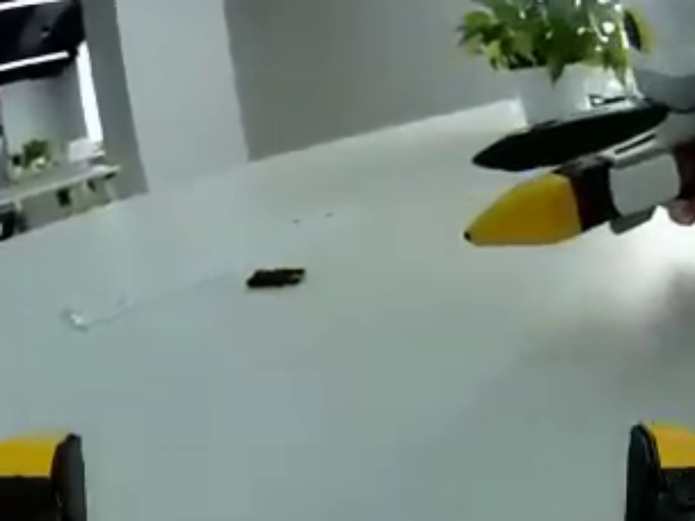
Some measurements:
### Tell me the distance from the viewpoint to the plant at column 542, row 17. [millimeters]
761 mm

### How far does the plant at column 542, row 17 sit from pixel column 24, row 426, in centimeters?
93.8 cm

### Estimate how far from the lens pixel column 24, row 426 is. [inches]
8.1 in

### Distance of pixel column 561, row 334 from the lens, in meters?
0.227 m

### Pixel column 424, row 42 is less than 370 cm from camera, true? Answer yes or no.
yes

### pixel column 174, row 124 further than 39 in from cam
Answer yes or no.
yes

